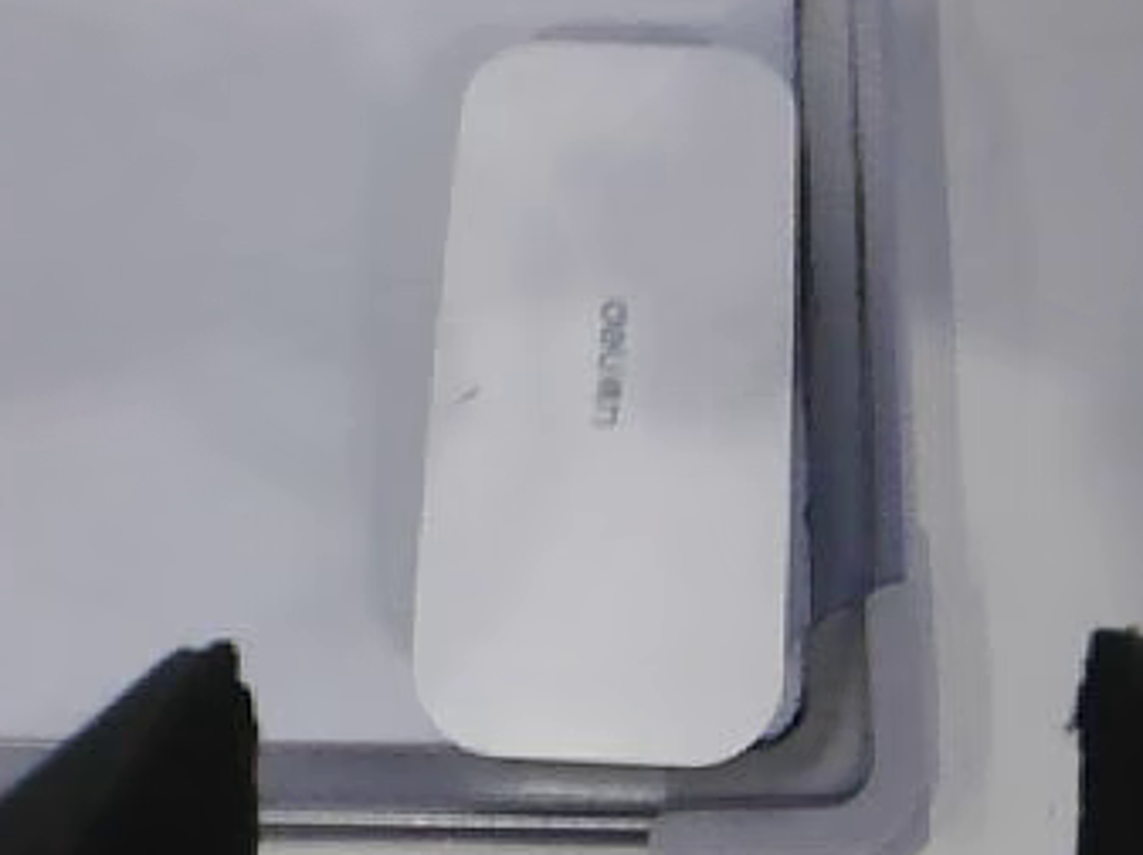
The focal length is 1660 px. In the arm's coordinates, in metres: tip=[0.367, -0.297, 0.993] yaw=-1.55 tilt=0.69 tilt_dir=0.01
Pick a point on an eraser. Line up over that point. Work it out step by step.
Eraser: pixel (608, 442)
Spot straight below the gripper: (635, 799)
Gap right in the picture ≈ -0.005 m
Gap up in the picture ≈ 0.057 m
Picture right, in the arm's axes = (cos(yaw), sin(yaw)) = (cos(-1.55), sin(-1.55)) = (0.021, -1.000)
Picture up, in the arm's axes = (-sin(yaw), cos(yaw)) = (1.000, 0.021)
Move = gap right · picture right + gap up · picture up = -0.005 · (0.021, -1.000) + 0.057 · (1.000, 0.021) = (0.057, 0.006) m
New position = tip + move = (0.367, -0.297) + (0.057, 0.006) = (0.424, -0.291) m
Length of the move = √(0.057² + 0.006²) = 0.057 m
Already lined up (within 0.02 m)? 0.057 ≥ 0.02, so no
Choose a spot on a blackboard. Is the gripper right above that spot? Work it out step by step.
Blackboard: pixel (89, 154)
Spot straight below the gripper: (635, 799)
Gap right in the picture ≈ -0.107 m
Gap up in the picture ≈ 0.127 m
Picture right, in the arm's axes = (cos(yaw), sin(yaw)) = (cos(-1.55), sin(-1.55)) = (0.021, -1.000)
Picture up, in the arm's axes = (-sin(yaw), cos(yaw)) = (1.000, 0.021)
Move = gap right · picture right + gap up · picture up = -0.107 · (0.021, -1.000) + 0.127 · (1.000, 0.021) = (0.125, 0.110) m
New position = tip + move = (0.367, -0.297) + (0.125, 0.110) = (0.492, -0.187) m
Length of the move = √(0.125² + 0.110²) = 0.167 m
Lined up (within 0.02 m)? 0.167 ≥ 0.02, so no
